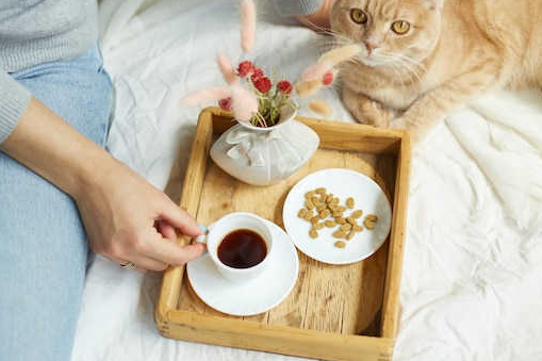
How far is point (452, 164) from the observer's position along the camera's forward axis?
1357mm

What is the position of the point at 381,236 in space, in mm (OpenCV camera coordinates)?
(213, 109, 1178)

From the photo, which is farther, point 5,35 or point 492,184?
point 492,184

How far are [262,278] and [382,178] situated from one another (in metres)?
0.35

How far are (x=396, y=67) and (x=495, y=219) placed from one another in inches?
15.5

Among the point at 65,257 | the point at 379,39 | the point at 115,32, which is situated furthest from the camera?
the point at 115,32

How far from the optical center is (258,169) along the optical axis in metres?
1.16

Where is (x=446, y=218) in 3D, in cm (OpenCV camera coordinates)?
(37, 8, 128)

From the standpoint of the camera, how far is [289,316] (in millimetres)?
1100

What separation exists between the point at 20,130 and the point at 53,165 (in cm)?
8

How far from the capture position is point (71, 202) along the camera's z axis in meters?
1.04

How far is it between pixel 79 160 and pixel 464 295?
749mm

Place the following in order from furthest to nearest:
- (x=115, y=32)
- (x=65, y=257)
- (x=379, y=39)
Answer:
(x=115, y=32), (x=379, y=39), (x=65, y=257)

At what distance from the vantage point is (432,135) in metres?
1.40

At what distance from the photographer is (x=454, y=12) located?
139cm

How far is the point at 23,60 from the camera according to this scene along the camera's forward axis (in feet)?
3.52

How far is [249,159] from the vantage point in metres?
1.15

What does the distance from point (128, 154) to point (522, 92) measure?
0.95 meters

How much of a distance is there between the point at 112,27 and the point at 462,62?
33.7 inches

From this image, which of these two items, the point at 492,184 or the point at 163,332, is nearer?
the point at 163,332

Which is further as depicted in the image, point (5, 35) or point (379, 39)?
point (379, 39)

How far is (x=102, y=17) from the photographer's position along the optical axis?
1.53 metres

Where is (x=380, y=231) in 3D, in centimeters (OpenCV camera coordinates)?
(21, 10, 119)
